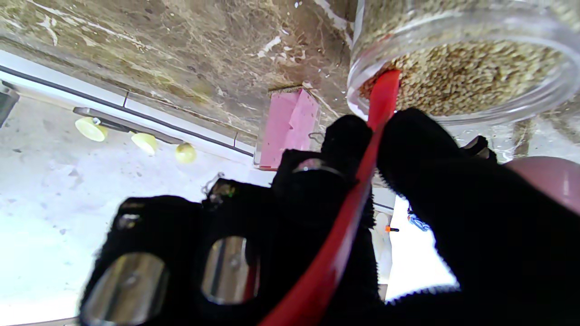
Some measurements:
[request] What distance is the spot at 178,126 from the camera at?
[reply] 49.5 centimeters
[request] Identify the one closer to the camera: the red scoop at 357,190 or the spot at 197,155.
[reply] the red scoop at 357,190
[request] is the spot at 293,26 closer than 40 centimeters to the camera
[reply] yes
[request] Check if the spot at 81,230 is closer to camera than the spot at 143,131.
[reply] yes
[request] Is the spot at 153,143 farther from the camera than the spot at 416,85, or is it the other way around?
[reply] the spot at 153,143
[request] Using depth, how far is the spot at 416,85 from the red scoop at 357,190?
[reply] 7.0 centimeters
